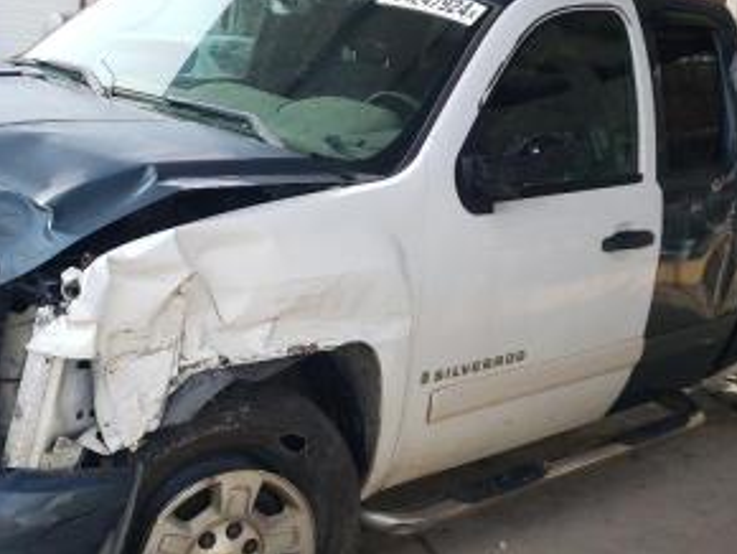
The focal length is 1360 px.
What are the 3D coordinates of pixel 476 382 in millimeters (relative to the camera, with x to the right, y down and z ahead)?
(325, 320, 4120)

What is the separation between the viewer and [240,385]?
3376 millimetres

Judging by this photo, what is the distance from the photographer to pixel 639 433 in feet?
17.8

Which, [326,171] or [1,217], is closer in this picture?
[1,217]

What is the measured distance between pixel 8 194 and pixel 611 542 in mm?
2848

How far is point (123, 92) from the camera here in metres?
4.23

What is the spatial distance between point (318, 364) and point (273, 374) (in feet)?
0.75

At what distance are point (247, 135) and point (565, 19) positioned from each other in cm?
126

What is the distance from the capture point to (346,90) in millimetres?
4078

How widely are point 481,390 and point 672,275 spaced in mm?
1136

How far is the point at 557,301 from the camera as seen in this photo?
434 cm

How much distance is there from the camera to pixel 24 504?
2883 millimetres

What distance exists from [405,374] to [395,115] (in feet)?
2.50

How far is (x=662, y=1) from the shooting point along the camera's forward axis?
508 cm

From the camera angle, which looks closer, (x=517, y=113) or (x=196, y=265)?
(x=196, y=265)

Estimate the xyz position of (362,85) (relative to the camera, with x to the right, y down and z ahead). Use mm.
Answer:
(-21, -573, 4081)

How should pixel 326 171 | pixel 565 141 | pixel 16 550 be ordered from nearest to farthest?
pixel 16 550 < pixel 326 171 < pixel 565 141

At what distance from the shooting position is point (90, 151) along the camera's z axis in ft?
10.8

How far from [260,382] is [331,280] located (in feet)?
1.04

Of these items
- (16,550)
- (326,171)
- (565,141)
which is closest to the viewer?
(16,550)

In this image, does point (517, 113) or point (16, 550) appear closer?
point (16, 550)

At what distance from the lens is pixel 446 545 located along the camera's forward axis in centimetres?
472

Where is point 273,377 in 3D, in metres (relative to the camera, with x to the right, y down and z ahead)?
(-0.25, 0.26, 3.53)
